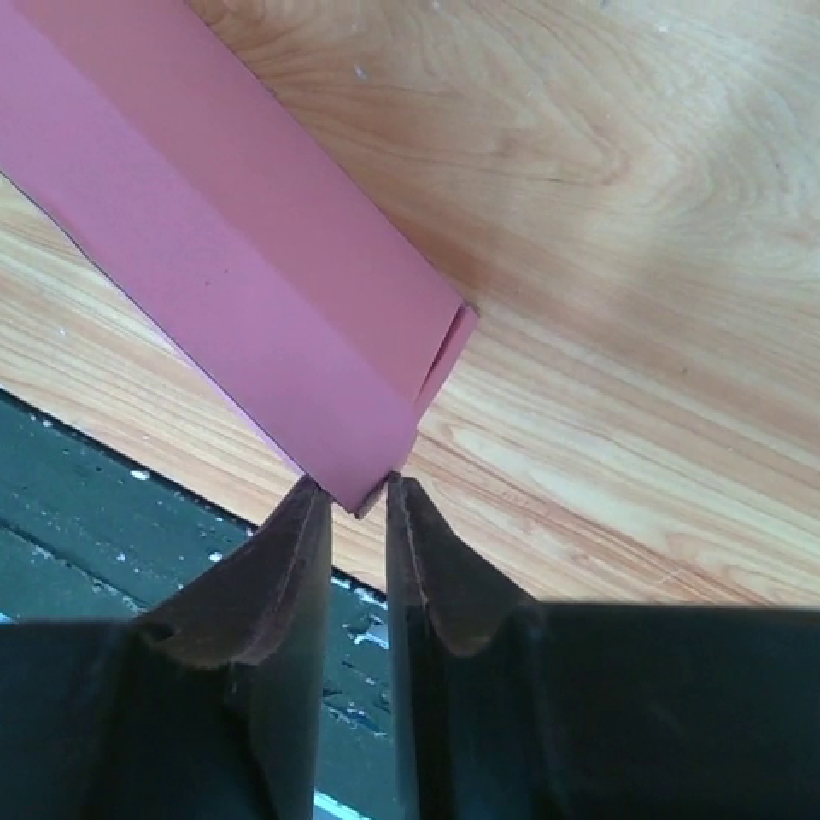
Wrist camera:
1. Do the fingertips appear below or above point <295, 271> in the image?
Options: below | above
below
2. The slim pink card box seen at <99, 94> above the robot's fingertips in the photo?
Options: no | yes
yes
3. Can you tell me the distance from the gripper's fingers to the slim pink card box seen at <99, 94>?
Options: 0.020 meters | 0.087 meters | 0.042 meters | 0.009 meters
0.087 meters
